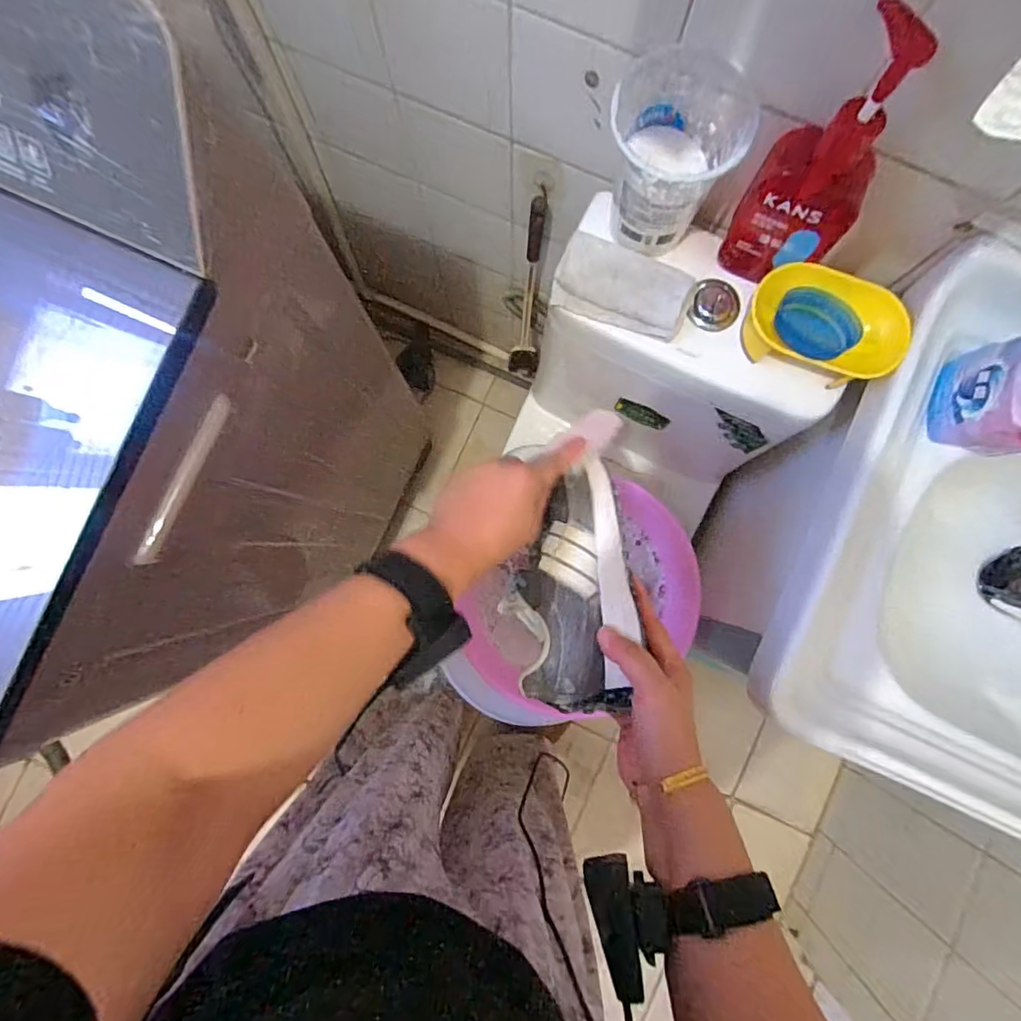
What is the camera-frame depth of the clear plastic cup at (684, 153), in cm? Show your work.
Opposite edges: (668, 45), (668, 251)
Physical span across the line of sight ≈ 19.5 cm
Apparent span = 251 - 45 = 206 px
Focal length ≈ 530 px
Distance from the camera = focal length * physical span / apparent span = 530 * 19.5 / 206 = 50.2 cm
